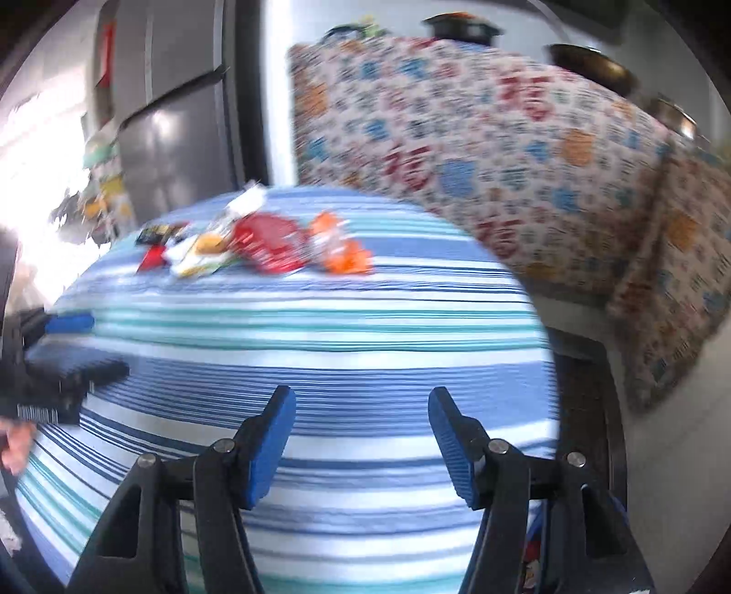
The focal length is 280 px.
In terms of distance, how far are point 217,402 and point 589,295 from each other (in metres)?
0.795

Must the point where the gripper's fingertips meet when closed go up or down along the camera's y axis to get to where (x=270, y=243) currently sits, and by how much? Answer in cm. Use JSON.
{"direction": "up", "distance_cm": 9.9}

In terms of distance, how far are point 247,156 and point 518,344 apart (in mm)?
723

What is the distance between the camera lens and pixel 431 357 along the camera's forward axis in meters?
0.191

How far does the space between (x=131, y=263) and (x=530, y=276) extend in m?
0.788

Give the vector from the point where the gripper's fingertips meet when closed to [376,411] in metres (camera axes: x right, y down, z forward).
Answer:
(0.008, 0.021, 0.030)

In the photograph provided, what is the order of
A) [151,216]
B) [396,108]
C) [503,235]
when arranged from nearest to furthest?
[396,108] < [503,235] < [151,216]

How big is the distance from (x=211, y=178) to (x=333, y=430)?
2.775 ft

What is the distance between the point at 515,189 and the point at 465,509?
23.20 inches

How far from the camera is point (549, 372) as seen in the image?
17.9 centimetres

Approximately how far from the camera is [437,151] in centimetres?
50.0

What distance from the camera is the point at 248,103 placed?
49.5 centimetres

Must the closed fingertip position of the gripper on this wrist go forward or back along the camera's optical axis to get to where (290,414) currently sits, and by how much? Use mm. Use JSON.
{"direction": "back", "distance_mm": 21}

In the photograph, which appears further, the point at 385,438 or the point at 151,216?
the point at 151,216

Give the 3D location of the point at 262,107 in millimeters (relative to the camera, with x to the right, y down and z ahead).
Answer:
(-228, -478, 493)

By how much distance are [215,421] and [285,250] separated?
160mm

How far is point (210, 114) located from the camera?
54.4 centimetres

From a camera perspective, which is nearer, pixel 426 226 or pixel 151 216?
pixel 426 226

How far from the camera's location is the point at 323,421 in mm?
153

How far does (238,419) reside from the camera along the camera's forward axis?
0.491 ft

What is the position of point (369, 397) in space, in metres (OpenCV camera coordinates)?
(0.006, 0.051, 0.166)

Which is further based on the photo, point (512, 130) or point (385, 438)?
point (512, 130)

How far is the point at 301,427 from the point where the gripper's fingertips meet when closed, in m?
0.049

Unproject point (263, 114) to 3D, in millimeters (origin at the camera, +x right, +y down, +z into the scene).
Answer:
(-224, -463, 502)

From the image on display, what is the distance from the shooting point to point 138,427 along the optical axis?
0.437 ft

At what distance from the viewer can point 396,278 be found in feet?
0.850

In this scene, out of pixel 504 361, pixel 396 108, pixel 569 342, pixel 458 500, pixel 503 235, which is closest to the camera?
pixel 458 500
